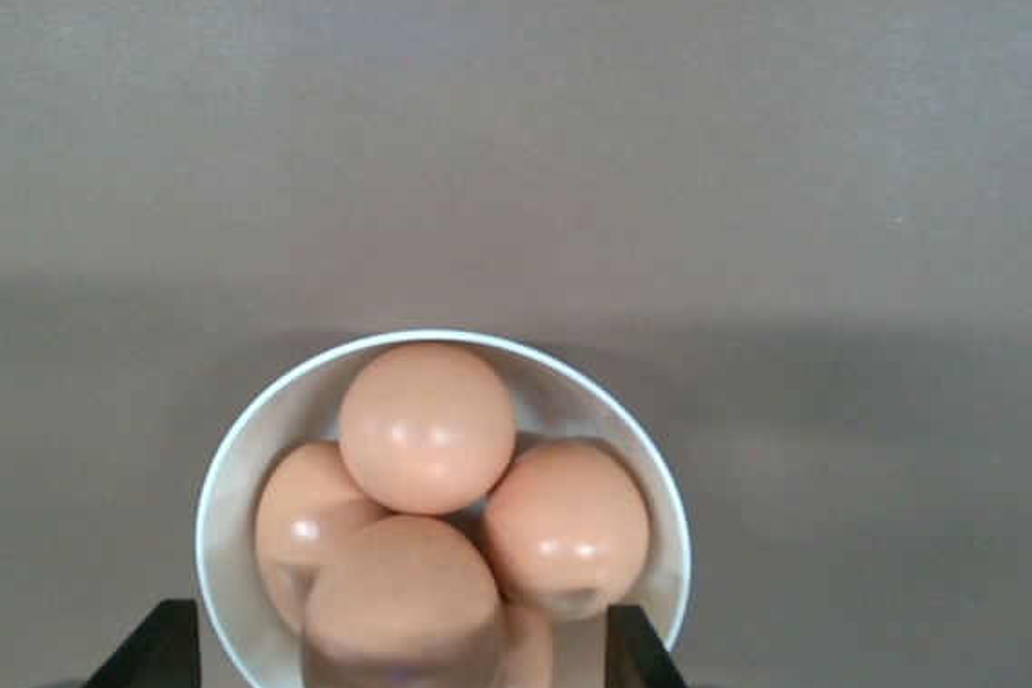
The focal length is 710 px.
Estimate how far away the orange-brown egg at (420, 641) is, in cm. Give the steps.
Actual size: about 4.2 cm
Endpoints: (302, 641), (502, 641)
Apparent size = 502 - 302 = 200 px
Depth = focal length * actual size / apparent size = 710 * 4.2 / 200 = 14.9 cm
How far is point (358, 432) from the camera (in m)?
0.161
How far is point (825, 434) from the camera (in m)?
0.201
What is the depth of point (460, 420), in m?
0.158
